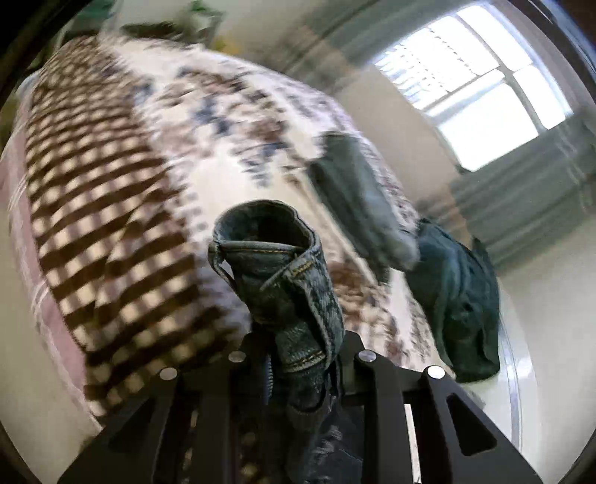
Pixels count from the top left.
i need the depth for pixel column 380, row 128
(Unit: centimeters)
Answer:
157.6 cm
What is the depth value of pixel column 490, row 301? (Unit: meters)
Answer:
0.746 m
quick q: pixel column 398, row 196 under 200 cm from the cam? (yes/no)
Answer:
yes
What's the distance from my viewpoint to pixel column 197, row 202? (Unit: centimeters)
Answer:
26.4 cm
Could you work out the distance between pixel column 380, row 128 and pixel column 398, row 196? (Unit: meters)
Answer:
0.694 m
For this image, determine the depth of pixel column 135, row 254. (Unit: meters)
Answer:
0.180 m
